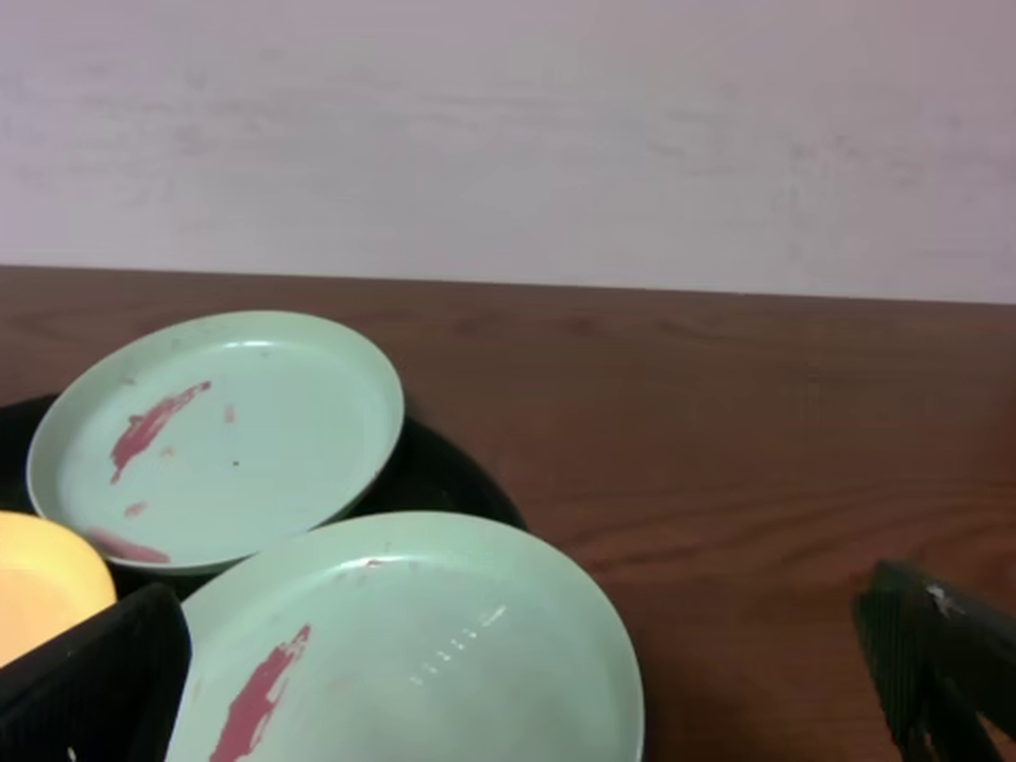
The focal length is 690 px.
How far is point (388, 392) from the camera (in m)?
0.375
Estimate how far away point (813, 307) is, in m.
0.574
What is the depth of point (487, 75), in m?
0.498
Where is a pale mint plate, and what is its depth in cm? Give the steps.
Location: (216, 441)
Opposite edges: (40, 514), (387, 363)
Span in pixels = sqrt((387 - 40)^2 + (514 - 363)^2) = 378 px
Physical span: about 17.9 cm
Depth = focal length * physical span / span in pixels = 690 * 17.9 / 378 = 32.7 cm
